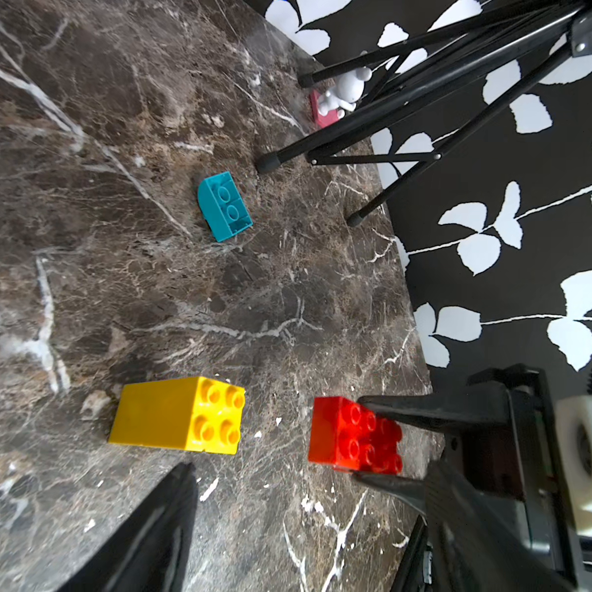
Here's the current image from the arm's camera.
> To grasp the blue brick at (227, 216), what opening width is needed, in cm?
3.7 centimeters
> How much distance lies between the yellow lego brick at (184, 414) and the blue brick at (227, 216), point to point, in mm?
168 millimeters
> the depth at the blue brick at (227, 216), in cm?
28.3 centimeters
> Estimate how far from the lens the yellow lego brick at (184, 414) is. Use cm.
16.0 centimeters
